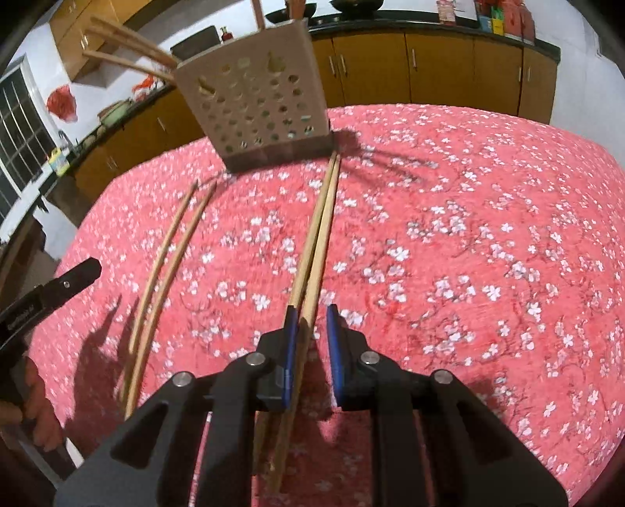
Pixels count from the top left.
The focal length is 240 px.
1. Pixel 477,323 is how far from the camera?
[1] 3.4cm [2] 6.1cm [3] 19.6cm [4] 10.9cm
4
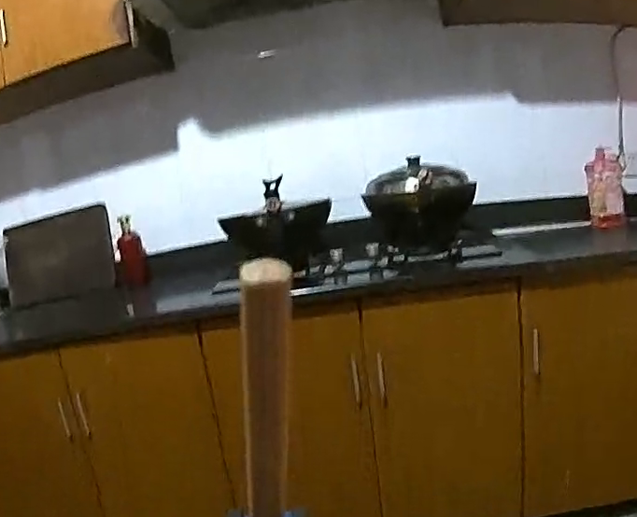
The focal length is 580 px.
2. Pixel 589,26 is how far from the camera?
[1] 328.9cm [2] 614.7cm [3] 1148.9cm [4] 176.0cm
4
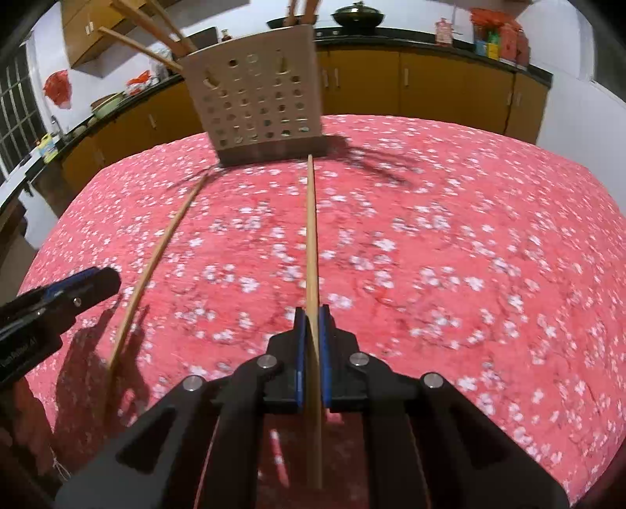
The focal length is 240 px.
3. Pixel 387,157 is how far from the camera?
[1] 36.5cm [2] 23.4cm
2
